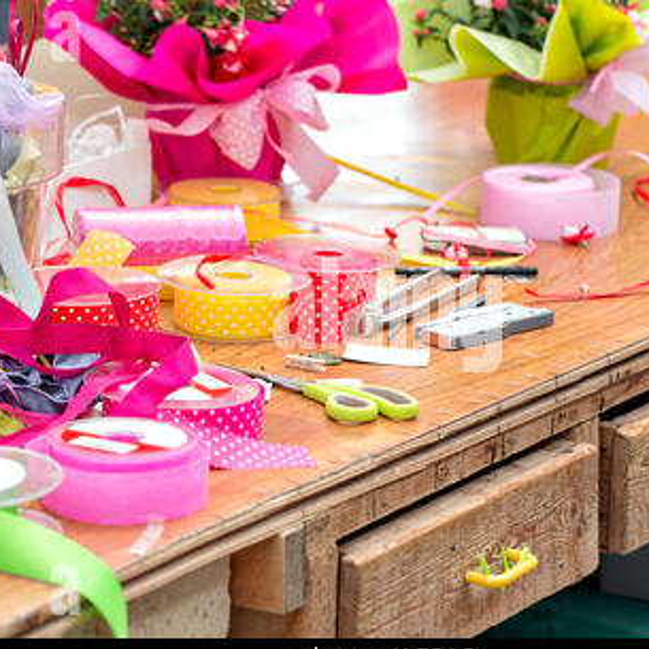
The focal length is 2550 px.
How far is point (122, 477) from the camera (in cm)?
198.8
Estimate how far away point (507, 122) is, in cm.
310.2
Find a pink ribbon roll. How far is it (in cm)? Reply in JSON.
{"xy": [224, 420], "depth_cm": 214.8}
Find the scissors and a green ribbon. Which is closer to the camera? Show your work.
Scissors: pixel (347, 398), depth ≈ 225.5 cm
Green ribbon: pixel (28, 556), depth ≈ 191.2 cm
Depths: 191.2 < 225.5
Closer to the camera: green ribbon
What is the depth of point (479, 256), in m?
2.729
